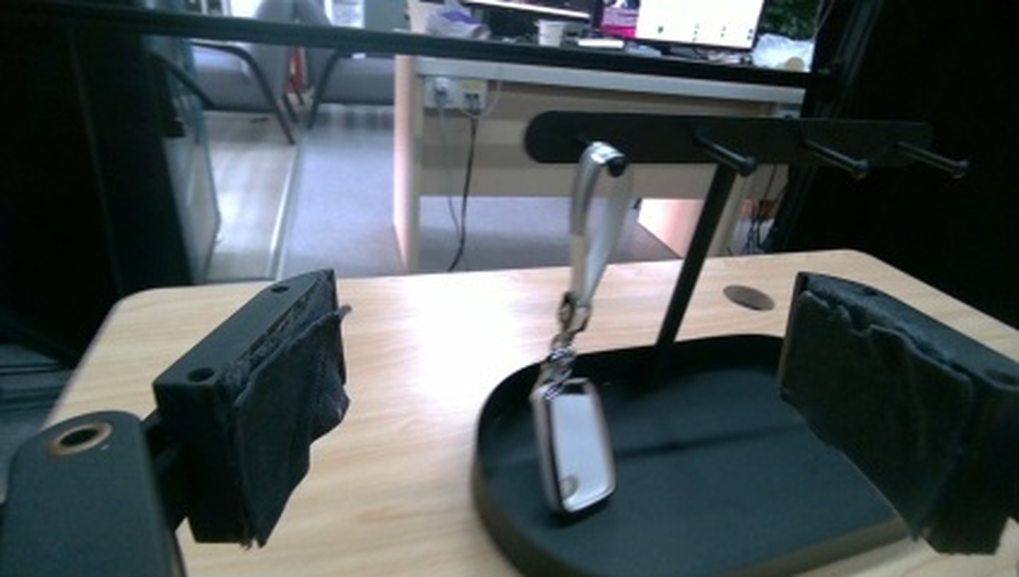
the key fob real-world length	7 centimetres.
estimated depth of the key fob	27 centimetres.
